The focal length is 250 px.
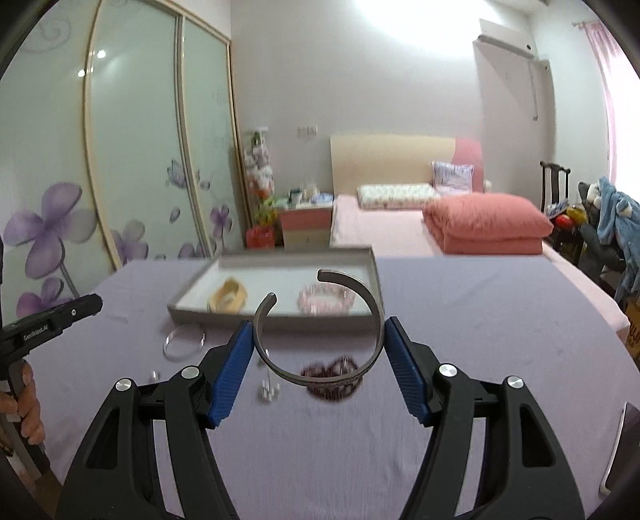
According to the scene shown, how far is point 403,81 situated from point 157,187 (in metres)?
2.182

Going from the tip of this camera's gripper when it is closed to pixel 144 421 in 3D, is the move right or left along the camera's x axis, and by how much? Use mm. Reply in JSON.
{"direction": "left", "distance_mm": 58}

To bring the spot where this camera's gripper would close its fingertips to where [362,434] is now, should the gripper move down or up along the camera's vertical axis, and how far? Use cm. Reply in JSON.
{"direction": "down", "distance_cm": 12.4}

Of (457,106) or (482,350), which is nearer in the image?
(482,350)

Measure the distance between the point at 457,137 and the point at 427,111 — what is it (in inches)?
15.05

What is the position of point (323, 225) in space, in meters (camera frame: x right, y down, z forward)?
(0.032, -0.289, 2.070)

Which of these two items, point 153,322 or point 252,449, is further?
point 153,322

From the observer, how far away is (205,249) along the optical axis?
65.81 inches

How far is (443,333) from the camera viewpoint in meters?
0.286

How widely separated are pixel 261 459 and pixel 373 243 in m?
1.226

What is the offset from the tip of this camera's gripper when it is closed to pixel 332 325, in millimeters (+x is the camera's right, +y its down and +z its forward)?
(14, 46, 174)

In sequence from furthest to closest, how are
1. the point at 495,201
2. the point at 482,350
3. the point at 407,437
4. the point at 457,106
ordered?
the point at 457,106, the point at 495,201, the point at 482,350, the point at 407,437

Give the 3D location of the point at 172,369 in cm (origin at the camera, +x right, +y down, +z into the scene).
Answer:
(-19.5, 14.5, 26.1)

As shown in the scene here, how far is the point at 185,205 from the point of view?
143.9 centimetres

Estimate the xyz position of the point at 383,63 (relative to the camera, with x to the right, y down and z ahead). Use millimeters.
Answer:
(587, -1809, 1680)

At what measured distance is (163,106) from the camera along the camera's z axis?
107.1cm

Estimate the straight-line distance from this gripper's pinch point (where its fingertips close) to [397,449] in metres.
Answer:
0.151

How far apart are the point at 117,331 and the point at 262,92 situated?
234.5 cm

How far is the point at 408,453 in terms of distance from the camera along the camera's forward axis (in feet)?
0.516

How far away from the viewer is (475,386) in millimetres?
64

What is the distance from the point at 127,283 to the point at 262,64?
7.631 feet

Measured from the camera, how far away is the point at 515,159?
1.852 meters

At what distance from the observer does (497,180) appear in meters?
1.989

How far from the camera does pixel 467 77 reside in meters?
1.588

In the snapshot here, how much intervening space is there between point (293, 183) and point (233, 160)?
2.043 feet

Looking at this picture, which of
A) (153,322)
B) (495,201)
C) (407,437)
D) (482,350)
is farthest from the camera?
(495,201)

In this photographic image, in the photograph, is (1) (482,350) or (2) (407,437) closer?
(2) (407,437)
